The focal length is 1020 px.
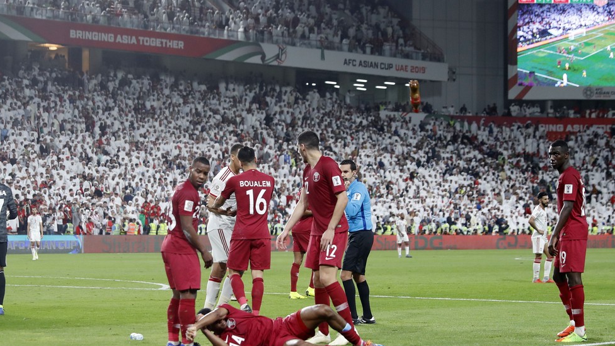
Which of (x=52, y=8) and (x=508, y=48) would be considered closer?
(x=52, y=8)

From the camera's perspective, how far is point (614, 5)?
68334 mm

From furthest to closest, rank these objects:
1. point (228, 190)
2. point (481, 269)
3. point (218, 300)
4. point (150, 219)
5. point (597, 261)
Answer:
point (150, 219), point (597, 261), point (481, 269), point (218, 300), point (228, 190)

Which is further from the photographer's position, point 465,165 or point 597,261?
point 465,165

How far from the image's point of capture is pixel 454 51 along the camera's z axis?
244 feet

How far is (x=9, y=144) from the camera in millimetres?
46443

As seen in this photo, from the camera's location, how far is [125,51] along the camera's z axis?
5590 cm

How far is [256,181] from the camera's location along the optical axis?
13.0 metres

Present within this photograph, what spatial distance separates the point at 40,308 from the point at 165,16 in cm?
4079

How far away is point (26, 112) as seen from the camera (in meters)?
49.0

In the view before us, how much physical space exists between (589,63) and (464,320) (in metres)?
55.6

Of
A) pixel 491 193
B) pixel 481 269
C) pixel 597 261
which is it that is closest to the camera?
pixel 481 269

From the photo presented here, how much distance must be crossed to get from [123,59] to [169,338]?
48.9 meters

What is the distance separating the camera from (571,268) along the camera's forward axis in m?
12.7

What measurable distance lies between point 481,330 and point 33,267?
21.0 metres

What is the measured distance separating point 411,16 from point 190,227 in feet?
208

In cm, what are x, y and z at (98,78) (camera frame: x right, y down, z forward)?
(-1125, -510, 5471)

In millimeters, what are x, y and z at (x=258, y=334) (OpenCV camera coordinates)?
(-525, 1715, 10819)

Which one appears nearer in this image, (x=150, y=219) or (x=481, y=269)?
(x=481, y=269)

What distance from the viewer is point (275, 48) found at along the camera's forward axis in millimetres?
59158

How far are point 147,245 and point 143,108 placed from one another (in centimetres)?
1191

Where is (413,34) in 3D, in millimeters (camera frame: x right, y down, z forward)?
(7106, -9359, 69964)

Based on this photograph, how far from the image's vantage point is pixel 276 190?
51900 millimetres
